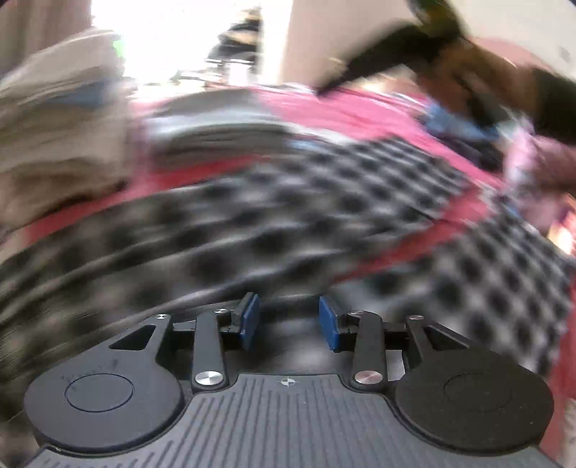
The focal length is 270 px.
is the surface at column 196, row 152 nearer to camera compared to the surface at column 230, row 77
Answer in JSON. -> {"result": true}
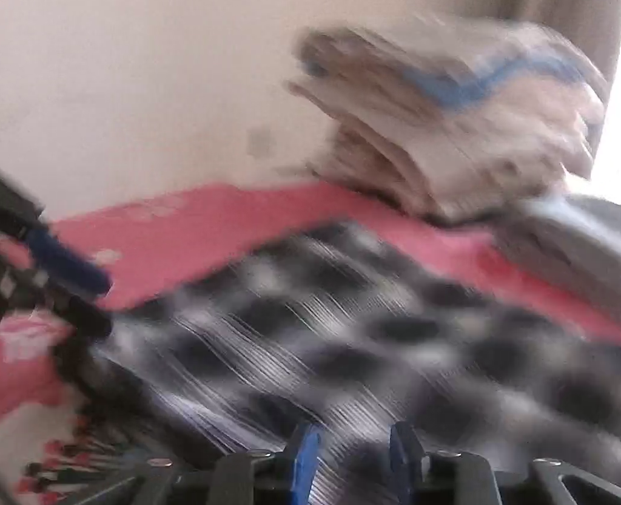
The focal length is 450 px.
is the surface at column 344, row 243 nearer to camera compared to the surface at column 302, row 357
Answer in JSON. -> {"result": false}
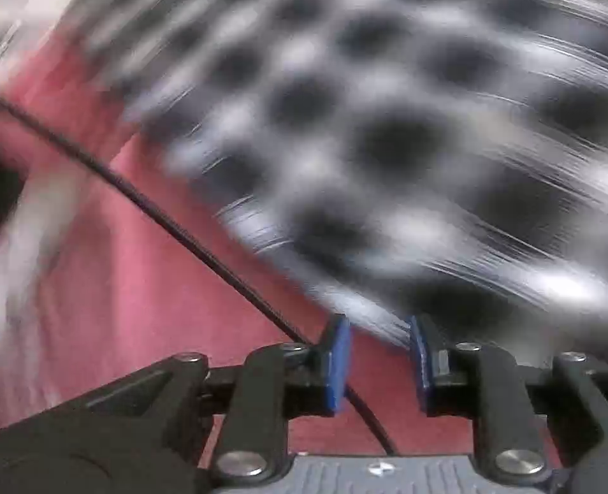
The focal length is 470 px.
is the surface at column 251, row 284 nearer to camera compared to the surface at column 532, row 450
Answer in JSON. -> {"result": false}
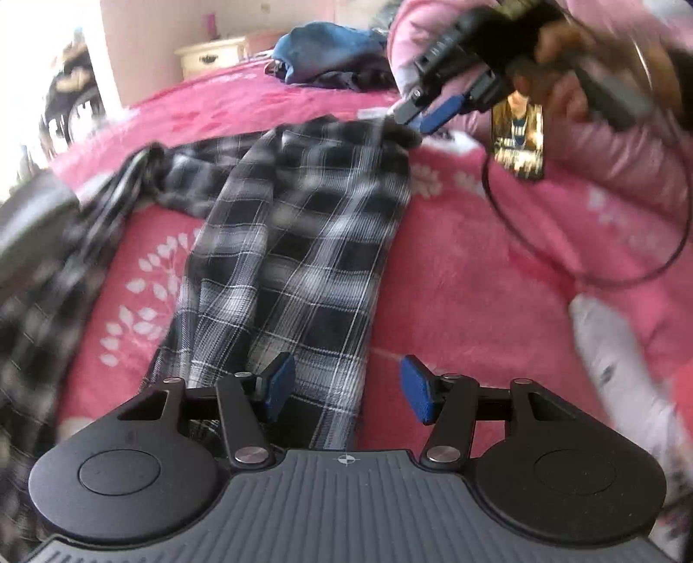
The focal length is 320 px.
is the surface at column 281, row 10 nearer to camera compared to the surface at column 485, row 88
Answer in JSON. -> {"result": false}
